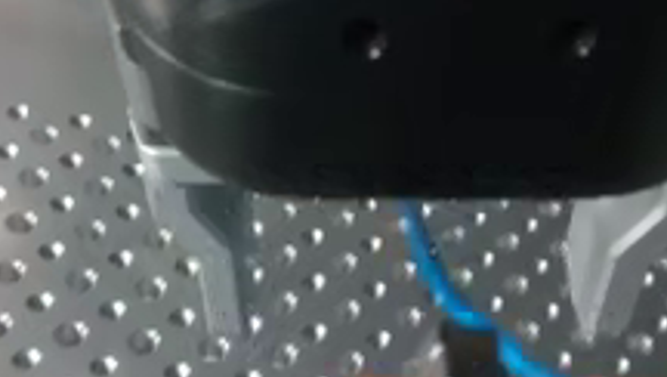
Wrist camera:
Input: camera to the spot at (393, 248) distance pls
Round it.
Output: ~0.31 m
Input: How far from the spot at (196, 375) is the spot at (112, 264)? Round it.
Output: ~0.05 m
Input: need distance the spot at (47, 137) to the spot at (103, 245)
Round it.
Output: ~0.05 m
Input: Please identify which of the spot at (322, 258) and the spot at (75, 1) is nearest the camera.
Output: the spot at (322, 258)
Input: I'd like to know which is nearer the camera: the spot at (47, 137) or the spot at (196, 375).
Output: the spot at (196, 375)
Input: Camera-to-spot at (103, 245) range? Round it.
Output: ~0.29 m
